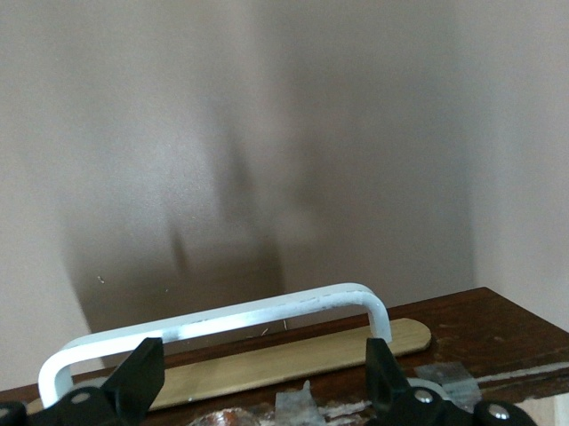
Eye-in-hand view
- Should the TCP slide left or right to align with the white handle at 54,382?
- Left
